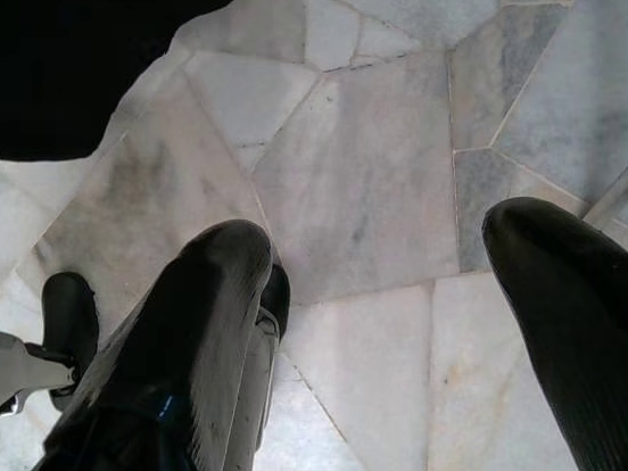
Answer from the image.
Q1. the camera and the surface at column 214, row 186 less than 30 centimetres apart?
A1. no

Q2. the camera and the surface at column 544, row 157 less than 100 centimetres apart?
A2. yes

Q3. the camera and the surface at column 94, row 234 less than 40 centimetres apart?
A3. no

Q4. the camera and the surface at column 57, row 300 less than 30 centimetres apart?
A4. no

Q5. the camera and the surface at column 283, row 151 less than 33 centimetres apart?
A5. no

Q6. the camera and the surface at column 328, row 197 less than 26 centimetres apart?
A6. no

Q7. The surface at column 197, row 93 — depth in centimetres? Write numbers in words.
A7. sixty-four centimetres

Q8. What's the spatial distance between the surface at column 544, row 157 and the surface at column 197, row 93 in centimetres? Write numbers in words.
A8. forty-nine centimetres

